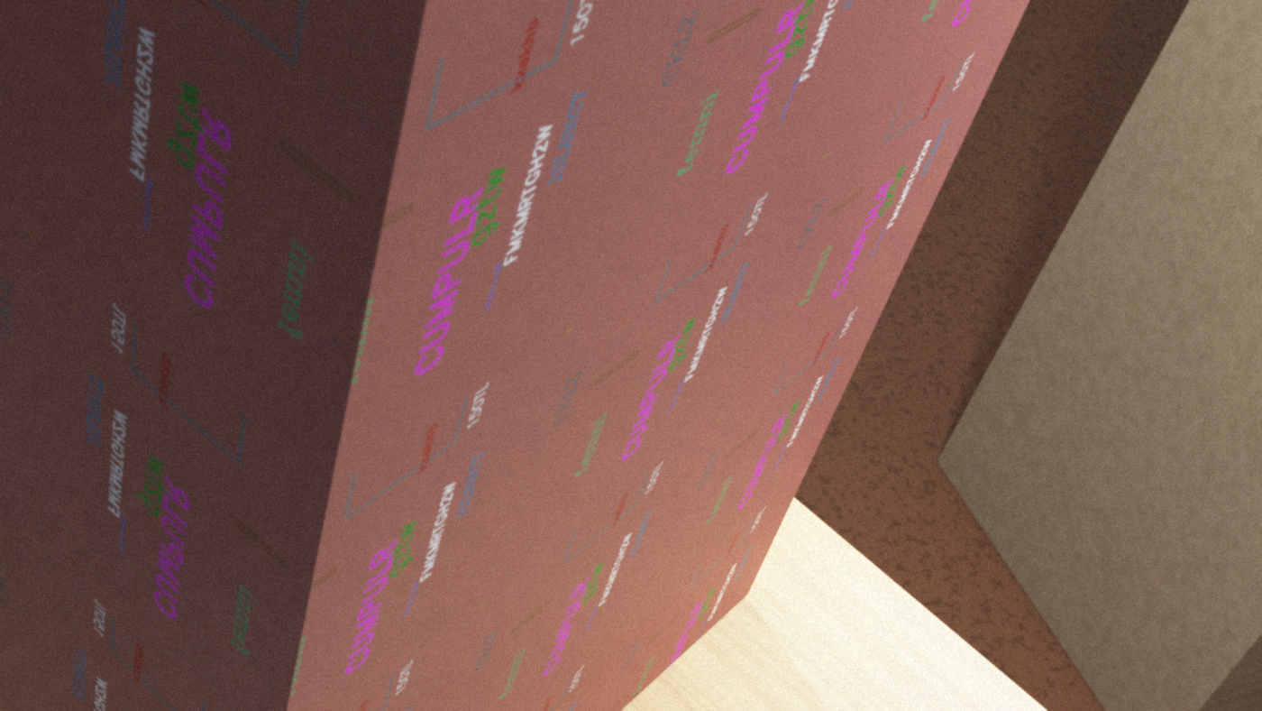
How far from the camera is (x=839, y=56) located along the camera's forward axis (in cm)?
24.3

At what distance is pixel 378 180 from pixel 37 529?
0.11 m

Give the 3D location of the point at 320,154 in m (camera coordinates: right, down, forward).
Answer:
(-0.029, -0.019, 0.174)

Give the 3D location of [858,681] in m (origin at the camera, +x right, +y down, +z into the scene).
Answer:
(0.049, 0.071, 0.400)

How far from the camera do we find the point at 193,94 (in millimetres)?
182

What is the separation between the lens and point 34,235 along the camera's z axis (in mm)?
215

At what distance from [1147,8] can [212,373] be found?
352.3cm

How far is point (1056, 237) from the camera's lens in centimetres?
294.0

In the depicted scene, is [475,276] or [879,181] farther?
[879,181]

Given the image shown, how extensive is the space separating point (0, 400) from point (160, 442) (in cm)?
3.5

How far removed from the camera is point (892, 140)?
28.5 centimetres

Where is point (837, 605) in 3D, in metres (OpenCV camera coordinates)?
(0.046, 0.056, 0.414)

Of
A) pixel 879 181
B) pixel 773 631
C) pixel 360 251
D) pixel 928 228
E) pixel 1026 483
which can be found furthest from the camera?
pixel 928 228

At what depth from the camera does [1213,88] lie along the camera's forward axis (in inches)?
77.75

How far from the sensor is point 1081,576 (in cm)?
228.9

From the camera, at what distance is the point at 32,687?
0.916 feet

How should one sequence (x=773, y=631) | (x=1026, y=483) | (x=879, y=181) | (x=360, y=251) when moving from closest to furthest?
(x=360, y=251), (x=879, y=181), (x=773, y=631), (x=1026, y=483)

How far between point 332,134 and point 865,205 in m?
0.14

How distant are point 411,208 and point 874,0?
0.294 feet

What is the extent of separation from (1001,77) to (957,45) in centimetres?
303.3

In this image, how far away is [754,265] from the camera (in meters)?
0.27

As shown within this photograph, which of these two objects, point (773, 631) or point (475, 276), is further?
point (773, 631)
